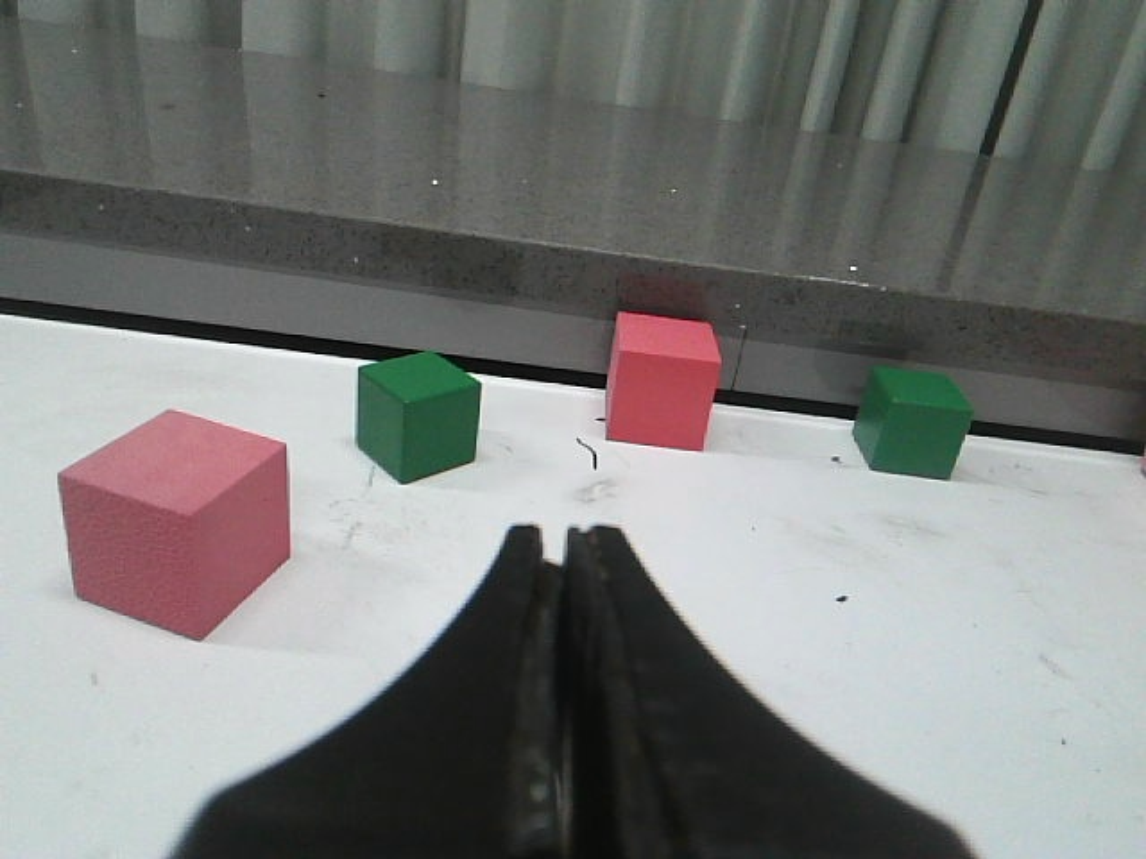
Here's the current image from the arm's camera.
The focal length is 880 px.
<question>Which way in the image would the green cube @ column 418, row 414 need to slide to cover the pink cube @ column 179, row 519, right or left?</question>
<answer>left</answer>
<question>If the camera swivels sideways, in which direction, right or left, is the pink cube @ column 179, row 519 lost before it is ever centred?</question>
<answer>right</answer>
